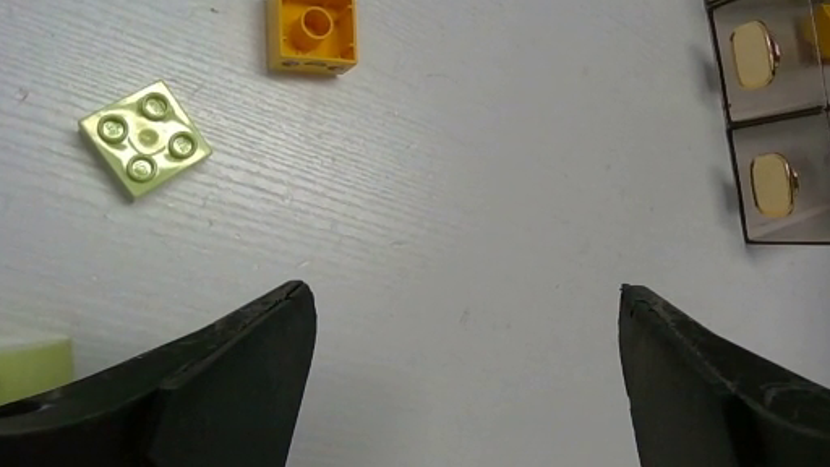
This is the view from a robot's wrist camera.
(1) Which half of the photo could be discarded by mistake without losing the yellow studded plastic brick at (145, 135), left or right?
Solution: right
(2) Someone directly behind the camera, looking where it looks, wants to face the yellow studded plastic brick at (145, 135). Should they turn left or right?
Solution: left
